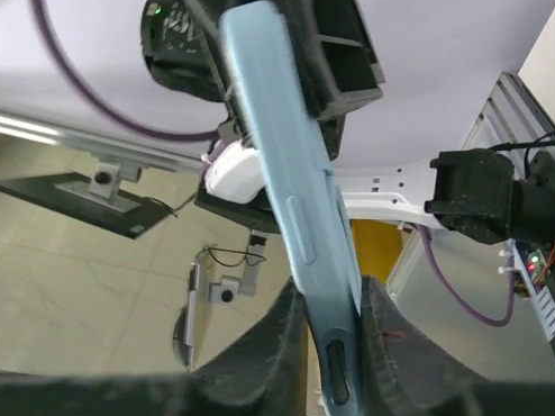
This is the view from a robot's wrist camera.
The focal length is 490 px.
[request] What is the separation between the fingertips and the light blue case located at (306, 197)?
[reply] 1.8 in
